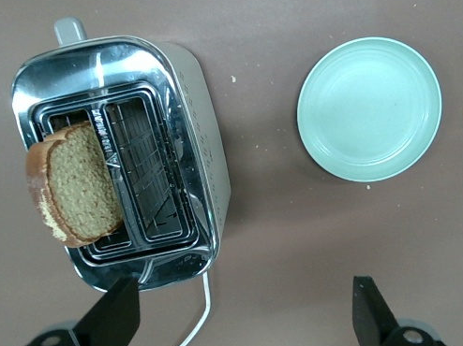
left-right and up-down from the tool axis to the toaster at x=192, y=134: 6.2 cm to the left / 5.9 cm up
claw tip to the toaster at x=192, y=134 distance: 19.7 cm
